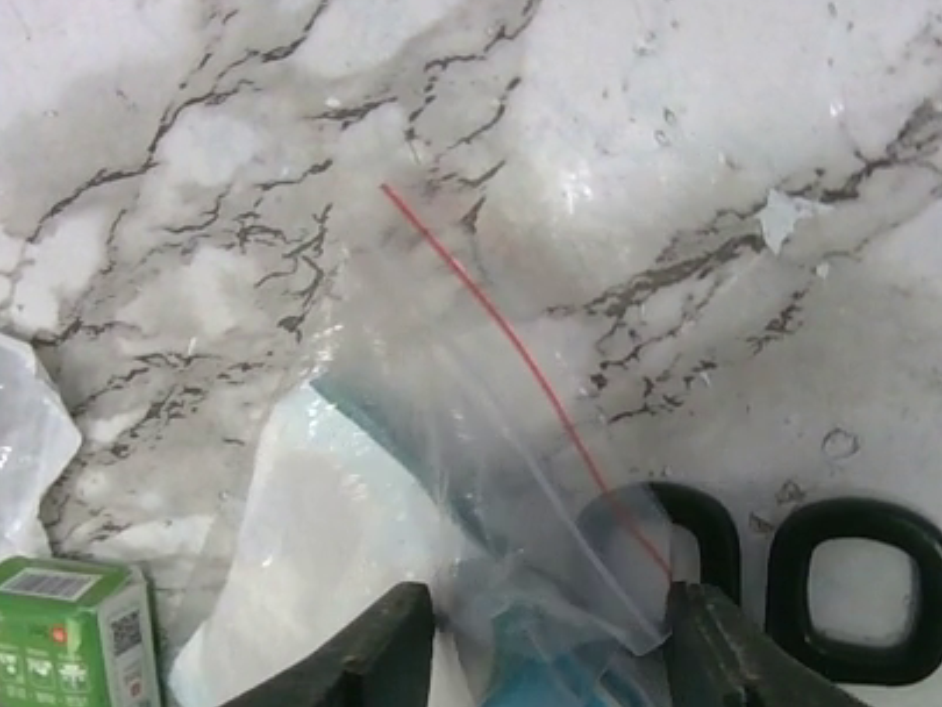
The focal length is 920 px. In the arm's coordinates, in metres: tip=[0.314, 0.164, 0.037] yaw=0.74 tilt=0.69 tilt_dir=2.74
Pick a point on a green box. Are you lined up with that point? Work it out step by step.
Green box: at (63, 629)
Going straight down, the gripper lands at: (567, 583)
Offset right in the image ≈ -0.107 m
Offset up in the image ≈ -0.019 m
Image right, in the arm's axes = (cos(yaw), sin(yaw)) = (cos(0.74), sin(0.74)) = (0.738, 0.674)
Image up, in the arm's axes = (-sin(yaw), cos(yaw)) = (-0.674, 0.738)
Move = offset right × image right + offset up × image up = -0.107 × (0.738, 0.674) + (-0.019) × (-0.674, 0.738) = (-0.066, -0.086) m
Goal = tip + move = (0.314, 0.164) + (-0.066, -0.086) = (0.248, 0.078) m
Length of the move = √((-0.066)² + (-0.086)²) = 0.108 m
Lined up (within 0.02 m)? 0.108 ≥ 0.02, so no
